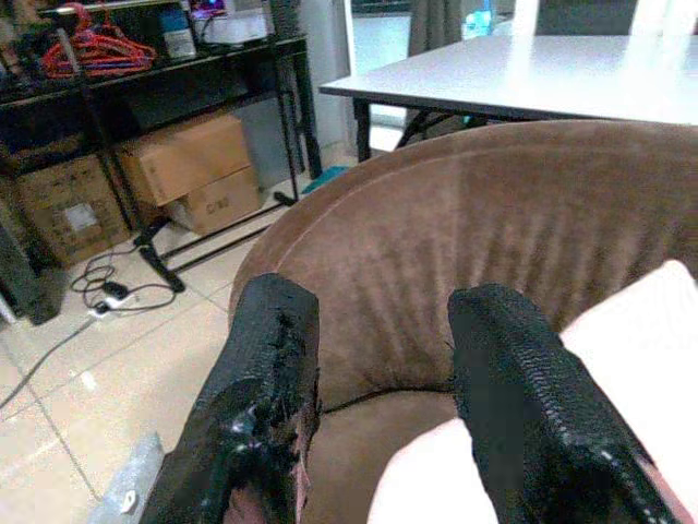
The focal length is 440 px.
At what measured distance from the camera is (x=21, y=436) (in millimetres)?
1068

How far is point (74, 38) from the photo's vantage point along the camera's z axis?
119.9 centimetres

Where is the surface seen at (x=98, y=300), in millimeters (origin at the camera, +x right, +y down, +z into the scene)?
(-842, 142, 1480)

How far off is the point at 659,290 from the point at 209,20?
1.666m

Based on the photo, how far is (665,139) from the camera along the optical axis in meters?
0.461

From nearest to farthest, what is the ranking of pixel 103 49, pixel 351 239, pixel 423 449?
pixel 423 449 → pixel 351 239 → pixel 103 49

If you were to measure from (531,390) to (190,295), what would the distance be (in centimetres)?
149.6

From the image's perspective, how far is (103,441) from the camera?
40.35 inches

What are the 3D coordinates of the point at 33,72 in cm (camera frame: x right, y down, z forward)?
(-99.2, -58.2, 138.4)

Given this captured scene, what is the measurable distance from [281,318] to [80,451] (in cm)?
119.6

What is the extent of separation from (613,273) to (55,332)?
1.512 m

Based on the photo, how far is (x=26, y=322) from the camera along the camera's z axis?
1.424 m

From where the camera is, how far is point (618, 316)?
336 millimetres

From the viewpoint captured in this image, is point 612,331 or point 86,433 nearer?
point 612,331

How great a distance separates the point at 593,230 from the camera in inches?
18.47

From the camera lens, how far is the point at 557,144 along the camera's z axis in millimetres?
510

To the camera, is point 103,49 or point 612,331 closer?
point 612,331

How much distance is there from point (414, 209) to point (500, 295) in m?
0.470

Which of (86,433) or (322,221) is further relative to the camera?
(86,433)

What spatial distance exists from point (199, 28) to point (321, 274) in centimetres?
144.5

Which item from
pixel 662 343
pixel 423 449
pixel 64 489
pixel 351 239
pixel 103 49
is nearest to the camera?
pixel 662 343

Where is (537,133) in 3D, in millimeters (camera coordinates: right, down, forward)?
(226, -150, 532)

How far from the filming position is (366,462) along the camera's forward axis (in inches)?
20.80
